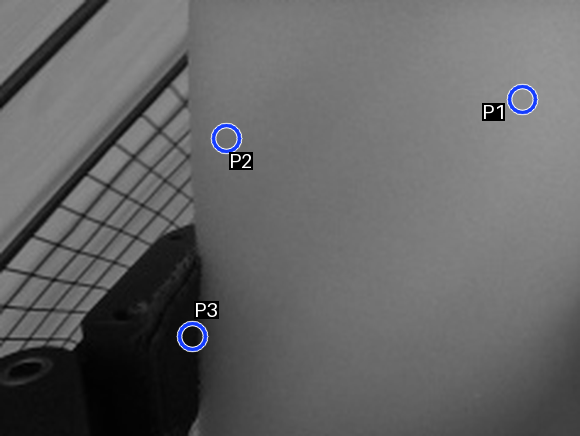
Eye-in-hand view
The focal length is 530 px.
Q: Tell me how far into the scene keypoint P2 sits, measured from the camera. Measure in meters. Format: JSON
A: {"answer_m": 0.082}
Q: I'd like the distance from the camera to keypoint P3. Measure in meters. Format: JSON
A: {"answer_m": 0.081}
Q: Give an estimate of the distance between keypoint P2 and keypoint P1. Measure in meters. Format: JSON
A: {"answer_m": 0.045}
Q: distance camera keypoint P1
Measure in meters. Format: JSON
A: {"answer_m": 0.076}
